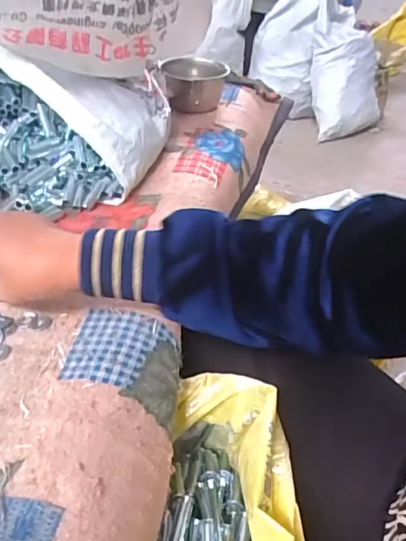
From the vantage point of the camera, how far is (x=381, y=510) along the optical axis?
0.40 meters

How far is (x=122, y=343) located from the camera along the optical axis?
0.42 meters

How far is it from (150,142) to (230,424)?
0.40 meters

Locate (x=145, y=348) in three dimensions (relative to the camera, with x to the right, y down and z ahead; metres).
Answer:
(-0.049, 0.069, 0.422)

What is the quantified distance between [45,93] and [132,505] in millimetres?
485

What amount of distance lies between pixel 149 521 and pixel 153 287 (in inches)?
7.03

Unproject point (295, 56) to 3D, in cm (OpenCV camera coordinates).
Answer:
(42.6, -96.5, 235.5)

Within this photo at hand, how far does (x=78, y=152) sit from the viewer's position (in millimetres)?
677

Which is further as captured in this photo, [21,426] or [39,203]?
[39,203]

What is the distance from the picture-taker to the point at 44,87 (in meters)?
0.61

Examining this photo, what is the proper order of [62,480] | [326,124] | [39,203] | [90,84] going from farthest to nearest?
[326,124], [90,84], [39,203], [62,480]

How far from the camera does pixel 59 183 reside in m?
0.63

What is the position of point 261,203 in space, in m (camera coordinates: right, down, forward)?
(0.170, -0.187, 1.456)

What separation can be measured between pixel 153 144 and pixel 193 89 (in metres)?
0.24

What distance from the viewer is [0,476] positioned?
32.3 cm

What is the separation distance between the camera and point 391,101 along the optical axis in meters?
2.68

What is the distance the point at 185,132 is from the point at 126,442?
588 mm

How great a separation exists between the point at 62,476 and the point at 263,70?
225.7 centimetres

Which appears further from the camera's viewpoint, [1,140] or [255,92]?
[255,92]

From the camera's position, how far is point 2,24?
570 millimetres

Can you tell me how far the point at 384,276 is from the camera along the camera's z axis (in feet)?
1.02

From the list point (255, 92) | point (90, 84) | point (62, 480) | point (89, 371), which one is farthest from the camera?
point (255, 92)

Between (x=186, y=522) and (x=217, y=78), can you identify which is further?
(x=217, y=78)
